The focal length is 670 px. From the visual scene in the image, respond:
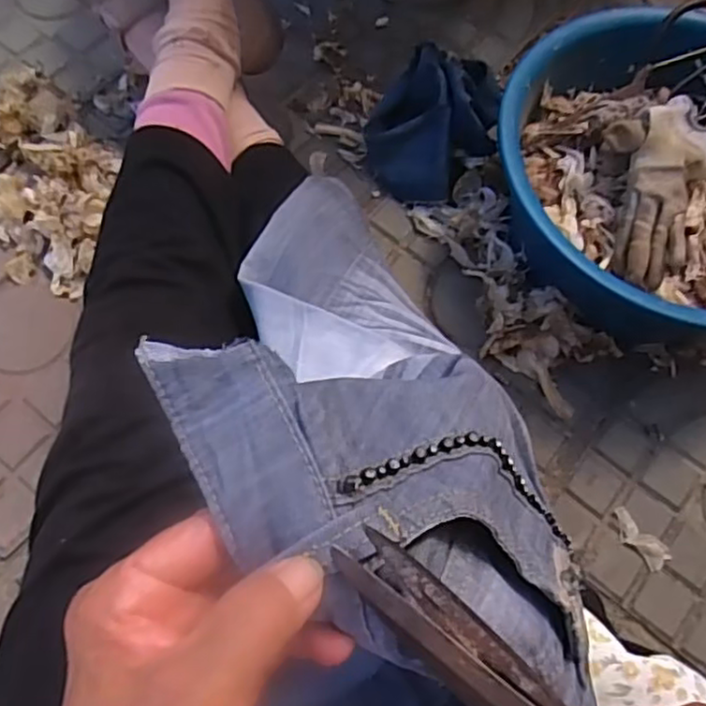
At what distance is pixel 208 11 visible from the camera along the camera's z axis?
563mm

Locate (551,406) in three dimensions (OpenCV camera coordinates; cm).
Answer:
(18.7, 5.1, 63.0)

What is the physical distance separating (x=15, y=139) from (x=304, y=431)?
0.623 meters

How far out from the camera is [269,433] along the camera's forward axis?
0.217 meters

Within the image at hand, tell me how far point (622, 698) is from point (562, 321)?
0.380 meters

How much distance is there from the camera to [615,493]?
0.604m

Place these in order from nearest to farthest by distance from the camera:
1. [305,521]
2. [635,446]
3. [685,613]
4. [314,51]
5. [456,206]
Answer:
1. [305,521]
2. [685,613]
3. [635,446]
4. [456,206]
5. [314,51]

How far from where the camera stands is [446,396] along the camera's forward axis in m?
0.264

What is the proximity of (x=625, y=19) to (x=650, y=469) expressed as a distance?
42.3 centimetres

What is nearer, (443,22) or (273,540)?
(273,540)

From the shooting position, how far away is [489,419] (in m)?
0.276

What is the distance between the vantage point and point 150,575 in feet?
0.678

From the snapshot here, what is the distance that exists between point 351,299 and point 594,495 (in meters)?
0.302

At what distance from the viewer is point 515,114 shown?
589 millimetres

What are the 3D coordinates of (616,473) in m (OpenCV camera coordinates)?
(0.241, 0.110, 0.612)

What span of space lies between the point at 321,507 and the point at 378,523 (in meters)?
0.019

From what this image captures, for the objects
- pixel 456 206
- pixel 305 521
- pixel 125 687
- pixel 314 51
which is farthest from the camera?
pixel 314 51

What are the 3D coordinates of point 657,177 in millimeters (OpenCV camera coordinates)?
(258, -148, 567)

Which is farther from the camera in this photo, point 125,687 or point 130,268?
point 130,268

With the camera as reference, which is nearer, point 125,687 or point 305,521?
point 125,687

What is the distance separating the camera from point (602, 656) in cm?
30.1

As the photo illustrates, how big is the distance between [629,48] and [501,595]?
0.593 m

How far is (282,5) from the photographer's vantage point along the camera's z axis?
79.6 centimetres
